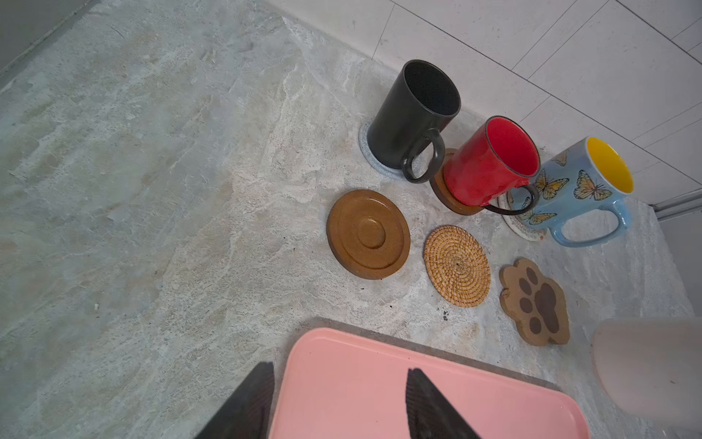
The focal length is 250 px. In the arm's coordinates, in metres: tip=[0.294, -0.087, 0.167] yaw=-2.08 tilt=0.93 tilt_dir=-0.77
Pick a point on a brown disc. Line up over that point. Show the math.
Brown disc: at (366, 224)
Where the gripper would land: (283, 362)
Gap right in the image ≈ 0.093 m
Gap up in the image ≈ 0.143 m
Image right, in the arm's axes = (cos(yaw), sin(yaw)) = (cos(-2.08), sin(-2.08)) = (-0.487, -0.873)
Image up, in the arm's axes = (-sin(yaw), cos(yaw)) = (0.873, -0.487)
Move = gap right × image right + gap up × image up = 0.093 × (-0.487, -0.873) + 0.143 × (0.873, -0.487) = (0.080, -0.151) m
Target = tip + move = (0.294, -0.087) + (0.080, -0.151) = (0.374, -0.238) m
Distance to move = √(0.080² + (-0.151)²) = 0.171 m
Lined up before moving (within 0.02 m)? 0.171 ≥ 0.02, so no
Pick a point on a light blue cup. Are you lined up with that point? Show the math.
Light blue cup: at (583, 182)
Where the gripper would land: (283, 362)
Gap right in the image ≈ 0.354 m
Gap up in the image ≈ 0.191 m
Image right, in the arm's axes = (cos(yaw), sin(yaw)) = (cos(-2.08), sin(-2.08)) = (-0.487, -0.873)
Image up, in the arm's axes = (-sin(yaw), cos(yaw)) = (0.873, -0.487)
Move = gap right × image right + gap up × image up = 0.354 × (-0.487, -0.873) + 0.191 × (0.873, -0.487) = (-0.006, -0.402) m
Target = tip + move = (0.294, -0.087) + (-0.006, -0.402) = (0.288, -0.489) m
Distance to move = √((-0.006)² + (-0.402)²) = 0.402 m
Lined up (within 0.02 m)? 0.402 ≥ 0.02, so no
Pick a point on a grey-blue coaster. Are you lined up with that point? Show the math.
Grey-blue coaster: at (391, 172)
Where the gripper would land: (283, 362)
Gap right in the image ≈ 0.137 m
Gap up in the image ≈ 0.229 m
Image right, in the arm's axes = (cos(yaw), sin(yaw)) = (cos(-2.08), sin(-2.08)) = (-0.487, -0.873)
Image up, in the arm's axes = (-sin(yaw), cos(yaw)) = (0.873, -0.487)
Move = gap right × image right + gap up × image up = 0.137 × (-0.487, -0.873) + 0.229 × (0.873, -0.487) = (0.133, -0.231) m
Target = tip + move = (0.294, -0.087) + (0.133, -0.231) = (0.427, -0.318) m
Distance to move = √(0.133² + (-0.231)²) = 0.267 m
Lined up (within 0.02 m)? 0.267 ≥ 0.02, so no
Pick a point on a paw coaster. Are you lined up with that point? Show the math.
Paw coaster: at (532, 299)
Where the gripper would land: (283, 362)
Gap right in the image ≈ 0.352 m
Gap up in the image ≈ 0.068 m
Image right, in the arm's axes = (cos(yaw), sin(yaw)) = (cos(-2.08), sin(-2.08)) = (-0.487, -0.873)
Image up, in the arm's axes = (-sin(yaw), cos(yaw)) = (0.873, -0.487)
Move = gap right × image right + gap up × image up = 0.352 × (-0.487, -0.873) + 0.068 × (0.873, -0.487) = (-0.112, -0.340) m
Target = tip + move = (0.294, -0.087) + (-0.112, -0.340) = (0.182, -0.427) m
Distance to move = √((-0.112)² + (-0.340)²) = 0.358 m
Lined up (within 0.02 m)? 0.358 ≥ 0.02, so no
